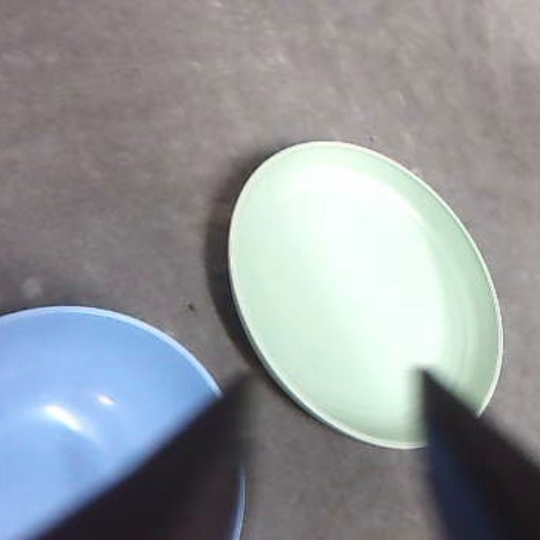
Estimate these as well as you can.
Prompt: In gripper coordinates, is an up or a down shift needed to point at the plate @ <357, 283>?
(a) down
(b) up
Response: (a) down

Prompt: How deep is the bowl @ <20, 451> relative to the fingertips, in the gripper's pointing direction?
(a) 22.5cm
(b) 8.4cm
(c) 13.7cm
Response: (c) 13.7cm

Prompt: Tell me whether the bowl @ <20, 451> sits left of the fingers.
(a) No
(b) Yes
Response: (b) Yes

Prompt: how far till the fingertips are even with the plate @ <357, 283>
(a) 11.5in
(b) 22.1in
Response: (a) 11.5in

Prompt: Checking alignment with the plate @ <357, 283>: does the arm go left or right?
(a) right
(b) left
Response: (a) right

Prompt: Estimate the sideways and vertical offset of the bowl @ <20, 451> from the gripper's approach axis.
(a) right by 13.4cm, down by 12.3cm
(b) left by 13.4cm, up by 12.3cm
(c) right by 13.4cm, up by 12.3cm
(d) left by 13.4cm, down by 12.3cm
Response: (d) left by 13.4cm, down by 12.3cm

